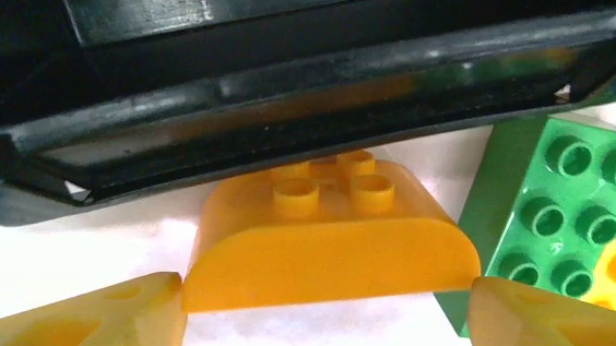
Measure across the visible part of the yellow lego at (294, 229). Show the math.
Actual size ≈ 5.3 cm
Edge pixels: (196, 238), (447, 217)
Size in pixels = √((447 - 196)² + (238 - 217)²) = 252 px
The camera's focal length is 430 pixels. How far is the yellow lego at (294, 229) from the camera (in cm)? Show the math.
Distance from the camera = focal length × actual size / size in pixels = 430 × 5.3 / 252 = 9.0 cm
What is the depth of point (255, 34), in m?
0.083
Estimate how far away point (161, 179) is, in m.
0.075
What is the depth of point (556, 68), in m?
0.070
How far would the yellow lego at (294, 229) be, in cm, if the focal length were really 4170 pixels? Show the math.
Distance from the camera = focal length × actual size / size in pixels = 4170 × 5.3 / 252 = 87.7 cm
